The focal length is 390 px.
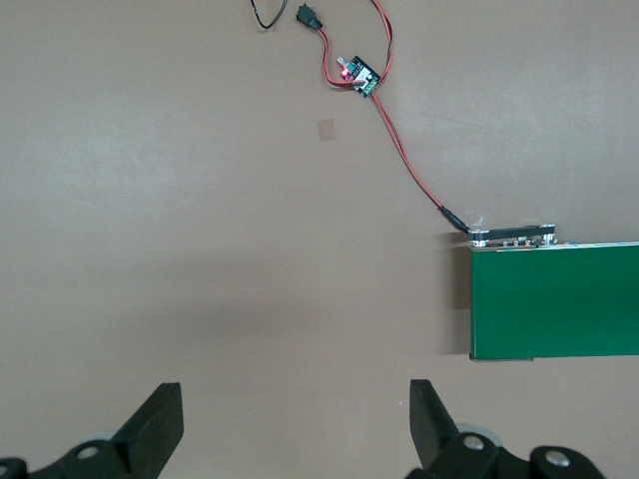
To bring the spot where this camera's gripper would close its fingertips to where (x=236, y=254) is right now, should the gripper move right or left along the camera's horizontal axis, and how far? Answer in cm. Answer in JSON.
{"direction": "left", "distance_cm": 12.3}

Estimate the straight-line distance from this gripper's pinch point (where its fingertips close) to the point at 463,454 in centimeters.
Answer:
8.0

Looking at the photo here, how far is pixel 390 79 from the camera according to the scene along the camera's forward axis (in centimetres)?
54.5

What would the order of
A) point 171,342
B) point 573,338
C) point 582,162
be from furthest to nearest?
point 171,342
point 582,162
point 573,338

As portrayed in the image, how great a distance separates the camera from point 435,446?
0.12 meters

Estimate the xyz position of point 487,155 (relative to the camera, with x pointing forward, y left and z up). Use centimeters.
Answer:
(54.9, -23.5, 12.7)

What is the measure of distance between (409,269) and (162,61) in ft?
1.57

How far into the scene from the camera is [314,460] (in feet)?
2.09

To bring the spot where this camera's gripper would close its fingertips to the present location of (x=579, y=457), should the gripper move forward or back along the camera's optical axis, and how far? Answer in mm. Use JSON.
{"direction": "back", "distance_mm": 69}

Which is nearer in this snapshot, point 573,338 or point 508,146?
point 573,338

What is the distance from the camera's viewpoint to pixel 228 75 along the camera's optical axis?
561mm

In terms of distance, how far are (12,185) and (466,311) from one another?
73.8 cm

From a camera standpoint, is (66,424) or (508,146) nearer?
(508,146)

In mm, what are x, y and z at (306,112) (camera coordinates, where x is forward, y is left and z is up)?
(561, 24, 191)

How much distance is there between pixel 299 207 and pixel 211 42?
10.61 inches

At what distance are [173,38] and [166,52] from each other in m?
0.02

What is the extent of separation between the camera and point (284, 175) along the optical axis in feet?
1.89

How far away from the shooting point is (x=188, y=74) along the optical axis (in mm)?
565

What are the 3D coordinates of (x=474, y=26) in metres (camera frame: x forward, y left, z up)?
(0.526, -0.209, 0.299)

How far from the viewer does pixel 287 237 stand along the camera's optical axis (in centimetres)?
58.9

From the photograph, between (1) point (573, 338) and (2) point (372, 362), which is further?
(2) point (372, 362)

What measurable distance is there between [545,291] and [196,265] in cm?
50.2

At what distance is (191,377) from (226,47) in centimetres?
51.6

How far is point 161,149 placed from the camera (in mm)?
584

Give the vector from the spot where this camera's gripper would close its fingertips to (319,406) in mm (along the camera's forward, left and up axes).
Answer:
(460, -6, -201)

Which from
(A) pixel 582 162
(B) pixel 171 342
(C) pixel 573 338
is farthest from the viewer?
(B) pixel 171 342

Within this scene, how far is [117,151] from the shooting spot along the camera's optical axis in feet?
1.94
